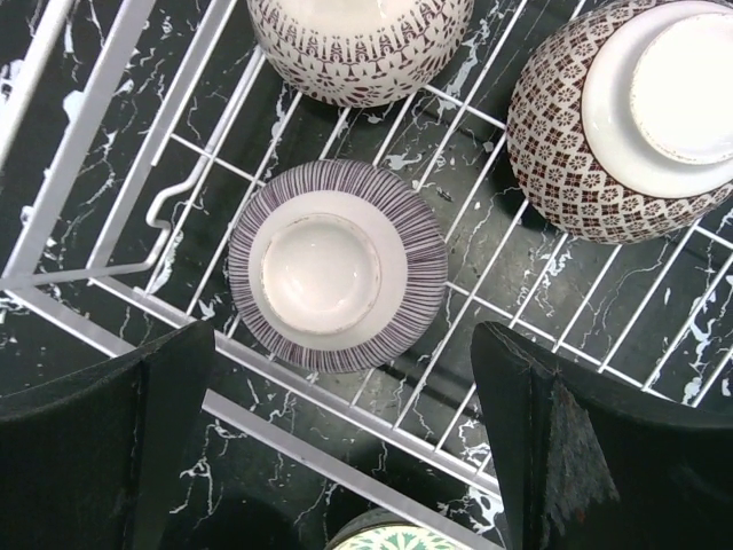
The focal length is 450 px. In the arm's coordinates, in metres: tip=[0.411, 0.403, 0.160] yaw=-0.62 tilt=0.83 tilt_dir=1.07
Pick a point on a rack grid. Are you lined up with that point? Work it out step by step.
Rack grid: at (21, 277)
Where the gripper would land if lowered vertically: (354, 316)
Offset right in the picture ≈ -0.142 m
Offset up in the picture ≈ 0.014 m
Picture right, in the arm's axes = (cos(yaw), sin(yaw)) = (cos(-0.62), sin(-0.62)) = (0.814, -0.581)
Picture up, in the arm's axes = (-sin(yaw), cos(yaw)) = (0.581, 0.814)
Move = offset right × picture right + offset up × picture up = -0.142 × (0.814, -0.581) + 0.014 × (0.581, 0.814) = (-0.107, 0.094) m
New position = tip + move = (0.411, 0.403) + (-0.107, 0.094) = (0.304, 0.497) m
Distance to move = √((-0.107)² + 0.094²) = 0.142 m
Lined up (within 0.02 m)? 0.142 ≥ 0.02, so no
